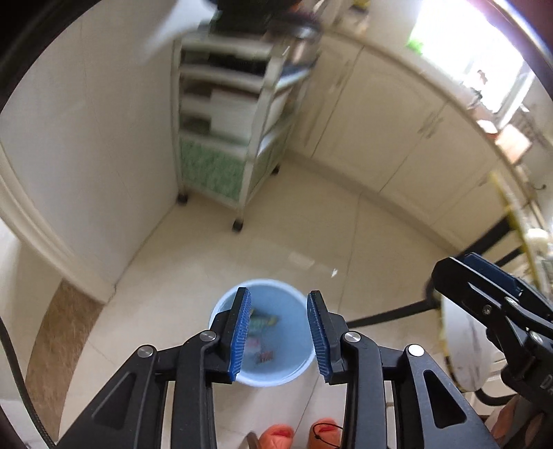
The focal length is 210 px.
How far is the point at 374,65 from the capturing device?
600 millimetres

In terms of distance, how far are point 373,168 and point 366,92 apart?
0.390 m

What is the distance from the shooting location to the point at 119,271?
24.37 inches

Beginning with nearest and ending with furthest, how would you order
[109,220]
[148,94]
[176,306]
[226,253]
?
[148,94], [109,220], [176,306], [226,253]

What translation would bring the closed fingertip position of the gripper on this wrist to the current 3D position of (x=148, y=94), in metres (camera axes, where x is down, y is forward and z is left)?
(-0.402, 0.257, 0.330)

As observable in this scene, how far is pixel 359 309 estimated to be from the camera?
81.1 cm

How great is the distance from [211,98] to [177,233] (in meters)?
0.500

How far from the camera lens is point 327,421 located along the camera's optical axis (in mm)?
555

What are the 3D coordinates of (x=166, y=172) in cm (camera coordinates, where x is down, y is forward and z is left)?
(-24.3, 67.9, 40.1)

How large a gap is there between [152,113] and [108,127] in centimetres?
15.1

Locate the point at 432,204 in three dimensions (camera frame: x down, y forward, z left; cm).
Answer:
(-20.0, 99.2, -82.7)

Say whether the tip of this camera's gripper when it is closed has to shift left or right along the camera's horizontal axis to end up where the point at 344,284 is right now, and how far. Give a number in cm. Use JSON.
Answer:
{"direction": "right", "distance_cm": 25.3}

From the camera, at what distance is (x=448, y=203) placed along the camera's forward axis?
3.070 ft

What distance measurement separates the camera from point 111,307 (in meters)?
0.565

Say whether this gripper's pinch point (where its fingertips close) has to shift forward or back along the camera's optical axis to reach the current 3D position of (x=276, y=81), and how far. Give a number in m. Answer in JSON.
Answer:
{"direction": "forward", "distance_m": 0.282}

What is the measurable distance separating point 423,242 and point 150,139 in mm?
1411

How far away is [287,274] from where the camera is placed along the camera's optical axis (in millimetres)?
813

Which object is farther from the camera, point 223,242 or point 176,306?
point 223,242

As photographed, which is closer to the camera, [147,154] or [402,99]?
[147,154]

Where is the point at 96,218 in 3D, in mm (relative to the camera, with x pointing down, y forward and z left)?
(-62, 429, 482)

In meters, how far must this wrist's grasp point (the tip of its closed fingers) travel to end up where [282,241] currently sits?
0.746

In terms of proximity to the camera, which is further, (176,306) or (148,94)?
(176,306)

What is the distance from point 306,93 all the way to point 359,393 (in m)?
1.012

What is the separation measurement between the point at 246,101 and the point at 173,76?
0.742 ft

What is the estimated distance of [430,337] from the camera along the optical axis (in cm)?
80.8

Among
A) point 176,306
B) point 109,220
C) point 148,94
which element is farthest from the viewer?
point 176,306

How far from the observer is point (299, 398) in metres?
0.596
